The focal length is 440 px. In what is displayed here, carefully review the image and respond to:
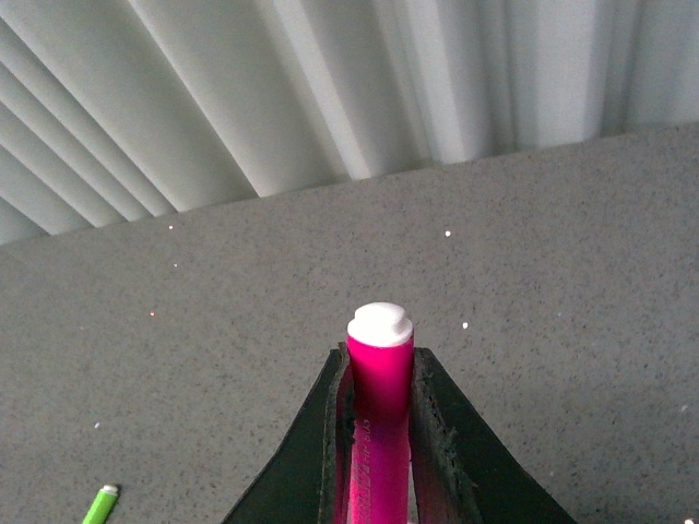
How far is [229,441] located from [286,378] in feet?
0.229

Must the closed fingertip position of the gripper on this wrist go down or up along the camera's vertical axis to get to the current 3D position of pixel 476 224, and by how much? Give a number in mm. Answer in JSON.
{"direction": "up", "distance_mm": 65}

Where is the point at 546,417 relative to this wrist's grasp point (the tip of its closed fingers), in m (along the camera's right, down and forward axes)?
(0.127, 0.081, 0.196)

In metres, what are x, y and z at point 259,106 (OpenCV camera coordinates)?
(-0.102, -0.182, 0.491)

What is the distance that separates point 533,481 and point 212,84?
48.2 centimetres

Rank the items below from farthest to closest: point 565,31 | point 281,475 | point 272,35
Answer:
point 272,35 > point 565,31 > point 281,475

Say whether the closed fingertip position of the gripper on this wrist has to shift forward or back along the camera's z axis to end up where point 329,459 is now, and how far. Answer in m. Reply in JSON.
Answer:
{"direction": "back", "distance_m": 0.034}

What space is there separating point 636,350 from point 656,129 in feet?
0.828

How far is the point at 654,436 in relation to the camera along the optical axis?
0.882ft

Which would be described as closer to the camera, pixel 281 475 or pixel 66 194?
pixel 281 475

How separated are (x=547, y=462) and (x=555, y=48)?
34.7 centimetres

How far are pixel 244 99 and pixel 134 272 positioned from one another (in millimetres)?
267

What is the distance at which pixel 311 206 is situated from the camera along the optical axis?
1.732ft

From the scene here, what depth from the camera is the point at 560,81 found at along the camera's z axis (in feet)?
1.341

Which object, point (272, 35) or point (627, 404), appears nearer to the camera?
point (627, 404)

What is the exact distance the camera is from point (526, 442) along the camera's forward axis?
0.954ft

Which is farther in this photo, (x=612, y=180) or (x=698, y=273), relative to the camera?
(x=612, y=180)

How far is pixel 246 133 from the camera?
0.505 m

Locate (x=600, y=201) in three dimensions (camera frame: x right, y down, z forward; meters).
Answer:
(0.228, -0.060, 0.394)

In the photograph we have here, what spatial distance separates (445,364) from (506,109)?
292mm

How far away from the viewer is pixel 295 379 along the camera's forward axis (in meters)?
0.385

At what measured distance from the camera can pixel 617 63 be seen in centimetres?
39.9

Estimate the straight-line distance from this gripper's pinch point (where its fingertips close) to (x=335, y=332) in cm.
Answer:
30.4

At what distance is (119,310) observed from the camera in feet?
1.734

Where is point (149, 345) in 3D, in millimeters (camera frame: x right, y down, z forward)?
(-219, 86, 473)

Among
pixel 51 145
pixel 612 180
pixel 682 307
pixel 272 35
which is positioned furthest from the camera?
pixel 51 145

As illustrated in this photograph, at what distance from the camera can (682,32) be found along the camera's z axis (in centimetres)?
37.9
